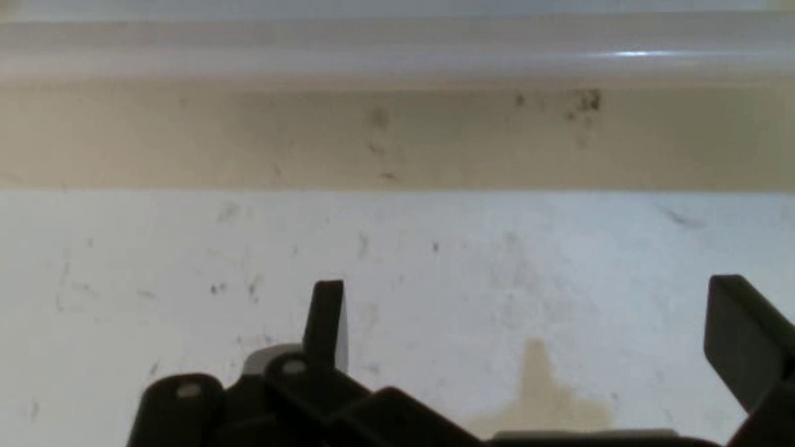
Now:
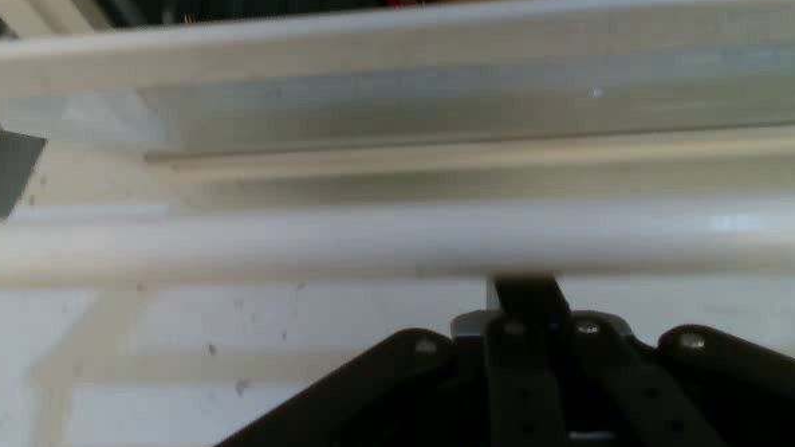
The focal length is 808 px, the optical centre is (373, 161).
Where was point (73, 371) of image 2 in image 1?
out of view
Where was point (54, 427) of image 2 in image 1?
out of view
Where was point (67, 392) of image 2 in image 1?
out of view
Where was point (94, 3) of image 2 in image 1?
out of view
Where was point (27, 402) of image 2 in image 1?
out of view
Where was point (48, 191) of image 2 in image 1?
out of view
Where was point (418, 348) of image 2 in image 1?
on the gripper
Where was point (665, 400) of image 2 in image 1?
on the gripper
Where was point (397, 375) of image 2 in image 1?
on the gripper
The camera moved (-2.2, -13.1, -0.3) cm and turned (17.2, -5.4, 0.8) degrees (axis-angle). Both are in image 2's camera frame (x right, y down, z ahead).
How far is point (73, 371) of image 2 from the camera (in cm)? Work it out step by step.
In image 1: out of view, so can't triangulate
Estimated depth ≈ 44.0 cm
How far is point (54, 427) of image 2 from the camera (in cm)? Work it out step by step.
In image 1: out of view, so can't triangulate
Estimated depth ≈ 42.7 cm
